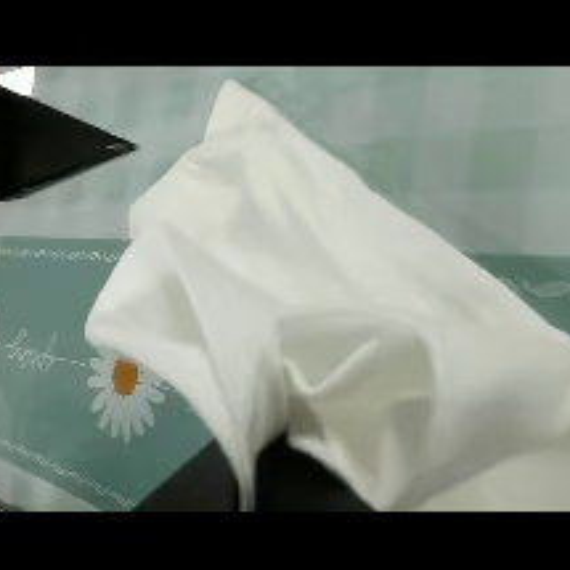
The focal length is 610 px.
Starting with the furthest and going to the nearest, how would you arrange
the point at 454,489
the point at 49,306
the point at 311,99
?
the point at 49,306 → the point at 311,99 → the point at 454,489

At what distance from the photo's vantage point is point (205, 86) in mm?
585

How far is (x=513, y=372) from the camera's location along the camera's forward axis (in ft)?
1.163

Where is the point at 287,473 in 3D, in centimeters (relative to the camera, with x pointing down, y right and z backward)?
(4.7, 0.1, -15.0)

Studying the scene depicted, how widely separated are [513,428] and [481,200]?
0.474 ft

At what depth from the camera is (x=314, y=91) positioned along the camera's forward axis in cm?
50.1

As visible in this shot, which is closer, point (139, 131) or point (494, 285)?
point (494, 285)

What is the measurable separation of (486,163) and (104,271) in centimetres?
40.0

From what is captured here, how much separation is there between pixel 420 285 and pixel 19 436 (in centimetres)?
52.0

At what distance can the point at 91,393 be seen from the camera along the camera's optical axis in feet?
2.026

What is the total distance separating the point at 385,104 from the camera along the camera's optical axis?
1.502 feet

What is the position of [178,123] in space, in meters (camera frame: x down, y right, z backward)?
(-0.159, -0.104, -0.602)

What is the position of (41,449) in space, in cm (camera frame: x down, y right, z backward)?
(18.4, -27.2, -65.5)

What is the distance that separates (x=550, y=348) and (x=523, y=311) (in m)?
0.027

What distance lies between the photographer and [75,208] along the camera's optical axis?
68.9cm

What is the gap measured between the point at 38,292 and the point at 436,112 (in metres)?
0.500

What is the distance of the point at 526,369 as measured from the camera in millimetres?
354

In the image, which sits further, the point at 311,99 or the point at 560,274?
the point at 311,99

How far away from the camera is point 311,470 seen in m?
0.154

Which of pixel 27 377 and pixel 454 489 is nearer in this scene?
pixel 454 489

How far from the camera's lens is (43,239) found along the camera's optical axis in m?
0.719

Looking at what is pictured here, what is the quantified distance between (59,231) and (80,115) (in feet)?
0.455

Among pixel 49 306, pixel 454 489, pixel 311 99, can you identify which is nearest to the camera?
pixel 454 489
